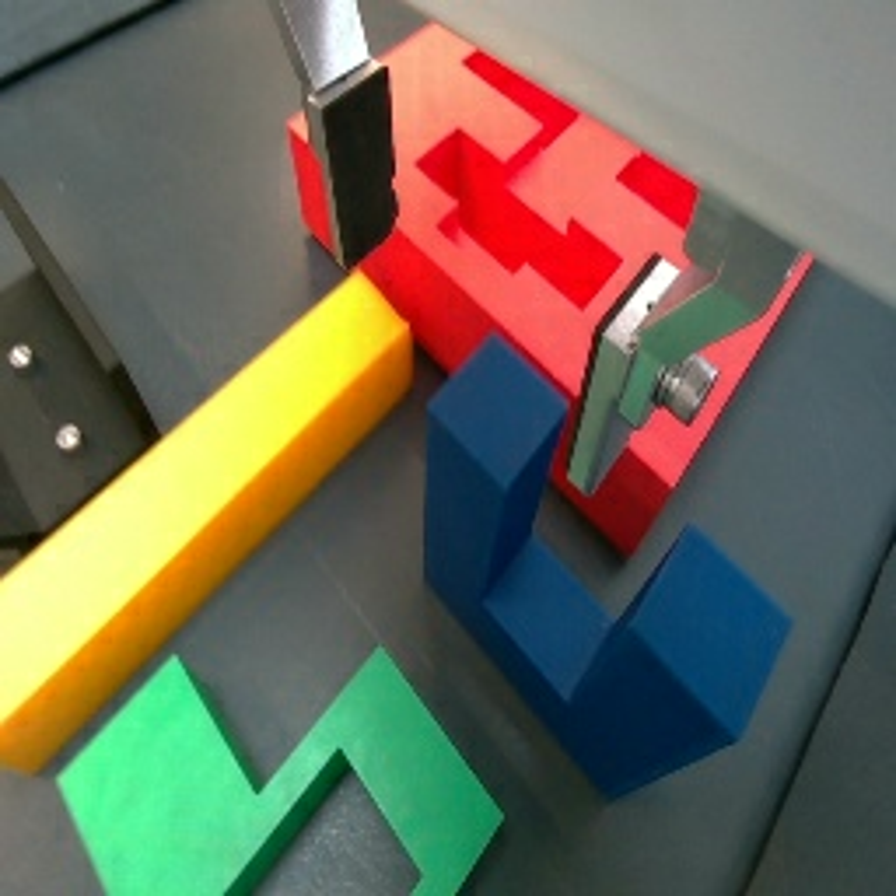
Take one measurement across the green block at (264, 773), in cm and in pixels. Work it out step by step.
True size ≈ 13.4 cm
Opposite edges: (64, 773), (470, 773)
Size in pixels = 470 - 64 = 406 px
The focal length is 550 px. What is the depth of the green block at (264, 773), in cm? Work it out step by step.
Depth = focal length * true size / size in pixels = 550 * 13.4 / 406 = 18.2 cm
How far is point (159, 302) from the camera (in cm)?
29.9
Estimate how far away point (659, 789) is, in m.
0.211
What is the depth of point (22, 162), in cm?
34.2
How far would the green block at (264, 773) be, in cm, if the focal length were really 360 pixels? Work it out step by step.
Depth = focal length * true size / size in pixels = 360 * 13.4 / 406 = 11.9 cm
